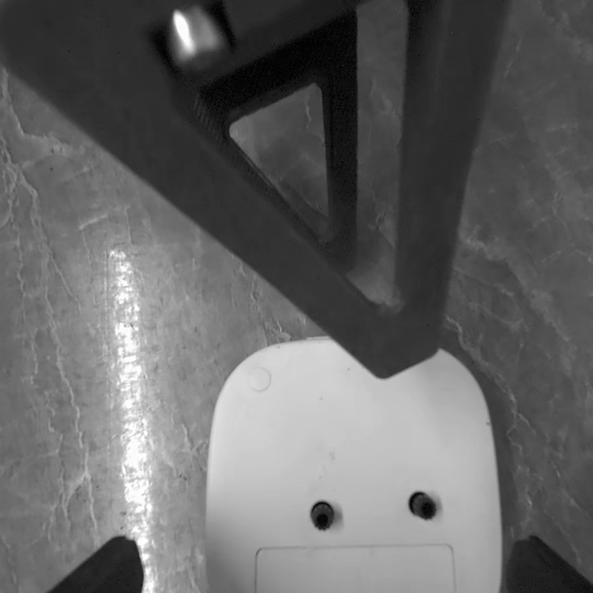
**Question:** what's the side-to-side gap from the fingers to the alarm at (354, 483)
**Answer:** 0.4 inches right

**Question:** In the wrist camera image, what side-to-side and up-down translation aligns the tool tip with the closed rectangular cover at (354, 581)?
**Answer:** 0.4 inches right, 0.7 inches down

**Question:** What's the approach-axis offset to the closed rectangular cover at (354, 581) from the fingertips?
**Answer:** 0.3 inches

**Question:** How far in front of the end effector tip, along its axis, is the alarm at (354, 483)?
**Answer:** 0.9 inches

